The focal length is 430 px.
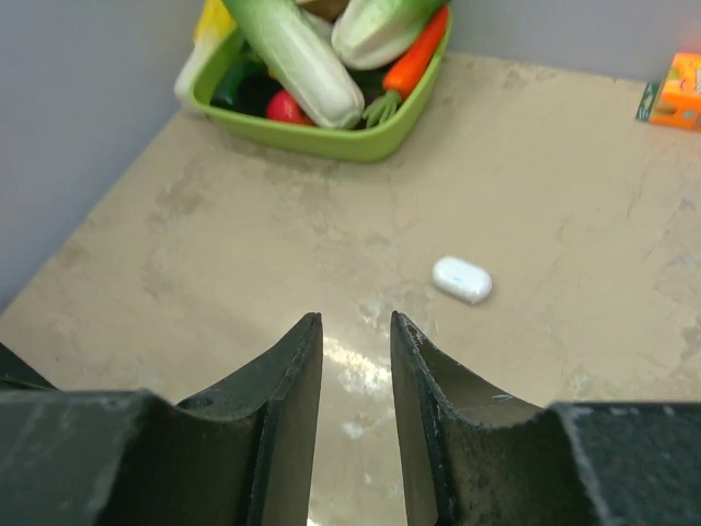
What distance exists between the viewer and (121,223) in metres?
0.66

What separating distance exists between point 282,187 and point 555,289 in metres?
0.38

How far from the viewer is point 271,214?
1.954 feet

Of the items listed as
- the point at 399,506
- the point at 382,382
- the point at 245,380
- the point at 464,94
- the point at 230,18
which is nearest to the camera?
the point at 245,380

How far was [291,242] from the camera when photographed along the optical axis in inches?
22.25

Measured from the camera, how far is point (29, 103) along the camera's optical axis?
1.924 feet

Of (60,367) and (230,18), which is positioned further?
(230,18)

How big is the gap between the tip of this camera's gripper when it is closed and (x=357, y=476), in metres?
0.33

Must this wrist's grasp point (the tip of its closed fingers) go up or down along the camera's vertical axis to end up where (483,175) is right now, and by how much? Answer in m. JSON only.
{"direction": "up", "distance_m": 0.137}

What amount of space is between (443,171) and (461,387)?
1.687 ft

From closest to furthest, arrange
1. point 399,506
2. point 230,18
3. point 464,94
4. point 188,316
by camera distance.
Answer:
point 399,506 < point 188,316 < point 464,94 < point 230,18

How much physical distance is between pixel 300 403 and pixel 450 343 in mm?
385

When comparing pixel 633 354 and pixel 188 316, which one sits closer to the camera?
pixel 633 354

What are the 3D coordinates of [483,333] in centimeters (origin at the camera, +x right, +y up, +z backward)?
(13.1, -6.8, -45.5)

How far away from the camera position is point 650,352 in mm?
410

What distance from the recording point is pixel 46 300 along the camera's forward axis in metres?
0.61

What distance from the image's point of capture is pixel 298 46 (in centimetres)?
52.3

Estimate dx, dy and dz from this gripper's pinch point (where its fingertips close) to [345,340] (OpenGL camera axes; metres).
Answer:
(-0.014, -0.061, -0.337)

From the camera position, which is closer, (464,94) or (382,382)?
(382,382)

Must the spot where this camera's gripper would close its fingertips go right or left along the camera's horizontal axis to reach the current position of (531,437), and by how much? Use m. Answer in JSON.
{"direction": "right", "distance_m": 0.016}

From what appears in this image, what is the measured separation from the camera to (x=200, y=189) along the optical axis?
2.133 ft

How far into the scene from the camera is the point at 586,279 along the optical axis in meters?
0.46

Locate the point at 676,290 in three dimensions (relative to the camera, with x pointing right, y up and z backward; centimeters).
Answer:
(32.1, -2.2, -43.1)

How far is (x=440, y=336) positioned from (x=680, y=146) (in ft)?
1.21

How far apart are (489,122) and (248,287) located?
0.39m

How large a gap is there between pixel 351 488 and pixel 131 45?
0.71 m

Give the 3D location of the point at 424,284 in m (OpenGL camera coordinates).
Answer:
(0.075, -0.017, -0.496)
